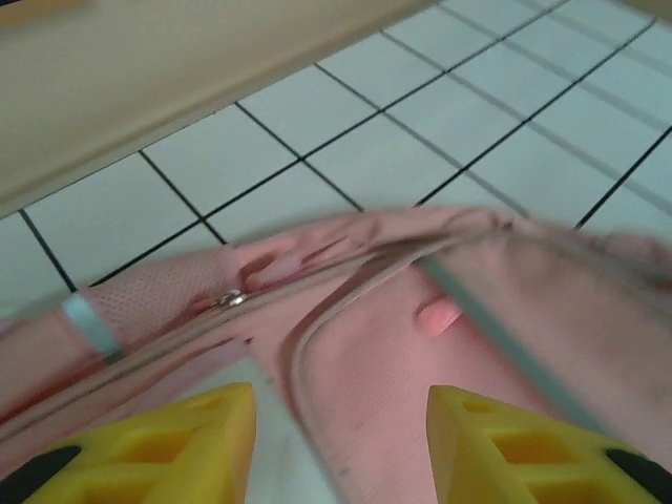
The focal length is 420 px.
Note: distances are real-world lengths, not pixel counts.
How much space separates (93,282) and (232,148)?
156 millimetres

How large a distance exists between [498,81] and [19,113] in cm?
43.5

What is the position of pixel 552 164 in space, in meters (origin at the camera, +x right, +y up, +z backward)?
(0.197, 0.081, -0.371)

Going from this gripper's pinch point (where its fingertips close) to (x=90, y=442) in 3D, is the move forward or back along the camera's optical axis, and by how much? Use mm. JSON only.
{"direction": "back", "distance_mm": 29}

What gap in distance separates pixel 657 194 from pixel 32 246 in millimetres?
507

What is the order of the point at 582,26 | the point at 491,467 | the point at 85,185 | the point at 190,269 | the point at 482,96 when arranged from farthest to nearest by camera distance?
the point at 582,26, the point at 482,96, the point at 85,185, the point at 190,269, the point at 491,467

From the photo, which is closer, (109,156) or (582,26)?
(109,156)

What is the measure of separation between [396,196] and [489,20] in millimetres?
315

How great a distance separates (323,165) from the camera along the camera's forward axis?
35.6 centimetres

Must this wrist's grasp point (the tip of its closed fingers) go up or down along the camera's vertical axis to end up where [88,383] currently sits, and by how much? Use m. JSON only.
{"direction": "down", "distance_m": 0.041}

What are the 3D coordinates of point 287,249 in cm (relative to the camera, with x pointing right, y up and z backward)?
(-3.3, 0.3, -28.9)

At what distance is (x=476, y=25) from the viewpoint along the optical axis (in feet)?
1.611

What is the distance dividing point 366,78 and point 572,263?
264 millimetres

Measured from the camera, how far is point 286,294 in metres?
0.272

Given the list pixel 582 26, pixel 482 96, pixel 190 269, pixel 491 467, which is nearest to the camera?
pixel 491 467

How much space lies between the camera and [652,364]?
0.272 meters

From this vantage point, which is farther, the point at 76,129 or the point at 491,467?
the point at 76,129

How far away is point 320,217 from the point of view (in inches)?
12.81

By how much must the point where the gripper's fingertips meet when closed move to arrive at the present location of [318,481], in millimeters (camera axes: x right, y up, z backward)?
(-10, -90, -132)

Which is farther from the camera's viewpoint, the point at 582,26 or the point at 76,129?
the point at 582,26

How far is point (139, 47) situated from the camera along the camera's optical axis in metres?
0.338

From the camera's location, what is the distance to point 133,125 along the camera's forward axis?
1.217ft

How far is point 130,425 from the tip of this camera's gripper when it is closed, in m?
0.043

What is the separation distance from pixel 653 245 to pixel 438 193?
0.558 ft

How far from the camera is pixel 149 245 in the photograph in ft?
1.000

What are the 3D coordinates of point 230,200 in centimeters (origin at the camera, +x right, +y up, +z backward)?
(-8.2, 4.3, -33.1)

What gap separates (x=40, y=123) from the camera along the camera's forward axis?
1.056 ft
